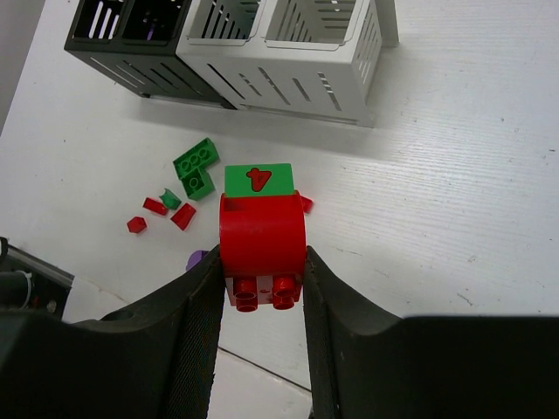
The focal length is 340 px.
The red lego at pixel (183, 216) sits 18 inches from the camera.
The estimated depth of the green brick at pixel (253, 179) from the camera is 6 inches.
